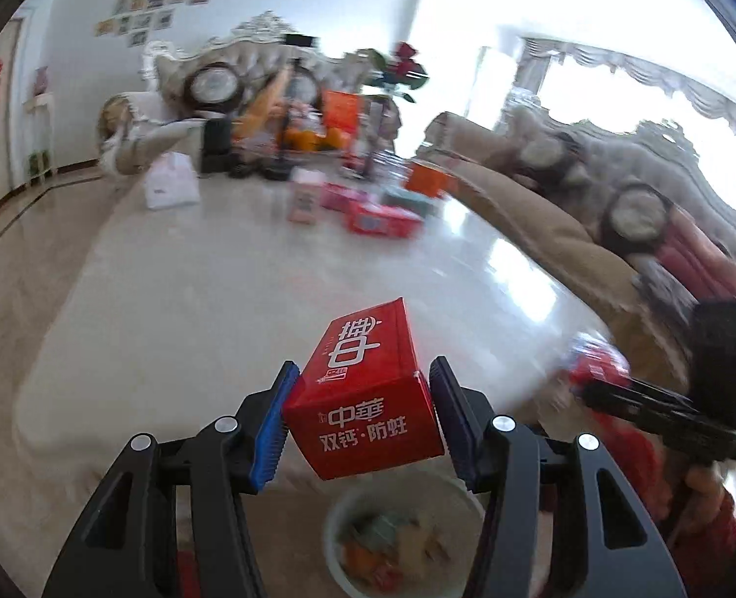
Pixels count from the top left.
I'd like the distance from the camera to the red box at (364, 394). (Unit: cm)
8.5
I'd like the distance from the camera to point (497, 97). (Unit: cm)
269.8
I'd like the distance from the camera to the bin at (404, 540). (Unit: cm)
38.9
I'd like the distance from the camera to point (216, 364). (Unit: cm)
21.1
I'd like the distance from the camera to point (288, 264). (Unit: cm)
34.1
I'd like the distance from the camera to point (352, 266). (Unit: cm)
36.4
